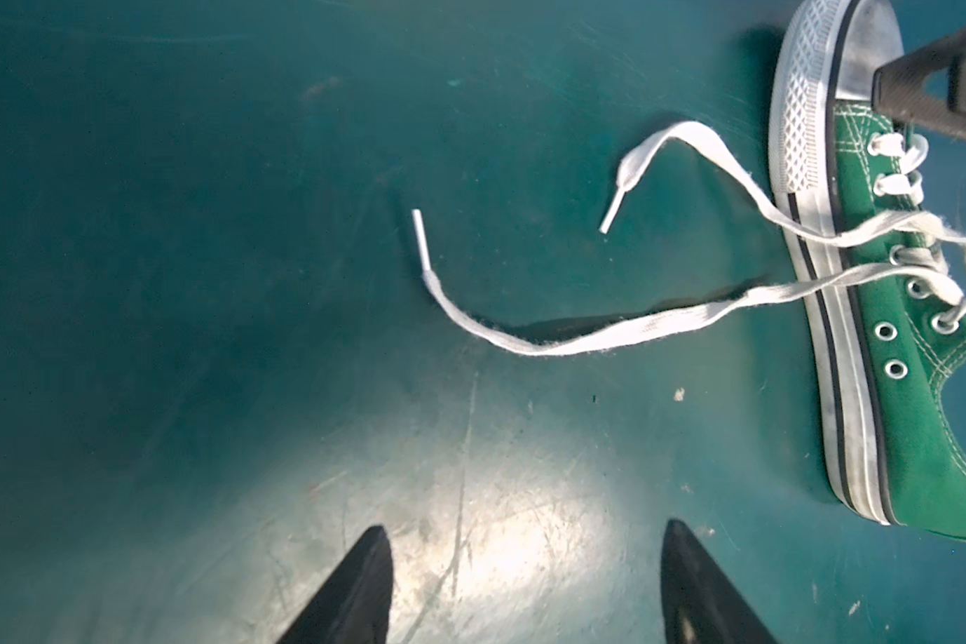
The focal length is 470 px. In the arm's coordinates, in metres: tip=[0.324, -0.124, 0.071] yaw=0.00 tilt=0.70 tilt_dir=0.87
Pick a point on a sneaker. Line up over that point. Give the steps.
Sneaker: at (895, 336)
Where the gripper would land: (424, 444)
Offset right in the picture ≈ 0.209 m
Offset up in the picture ≈ 0.025 m
Picture right, in the arm's axes = (cos(yaw), sin(yaw)) = (cos(0.00), sin(0.00)) = (1.000, 0.000)
Picture up, in the arm's axes = (-sin(yaw), cos(yaw)) = (0.000, 1.000)
Move = offset right × picture right + offset up × picture up = 0.209 × (1.000, 0.000) + 0.025 × (0.000, 1.000) = (0.209, 0.025) m
Target = tip + move = (0.324, -0.124) + (0.209, 0.025) = (0.533, -0.099) m
Distance to move = √(0.209² + 0.025²) = 0.210 m
Lined up before the move (within 0.02 m)? 0.210 ≥ 0.02, so no
